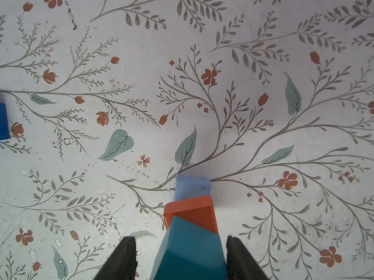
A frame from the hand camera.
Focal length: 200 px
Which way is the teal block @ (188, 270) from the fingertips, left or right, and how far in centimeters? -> right by 0.4 cm
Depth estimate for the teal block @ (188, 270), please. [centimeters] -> 8.6 cm
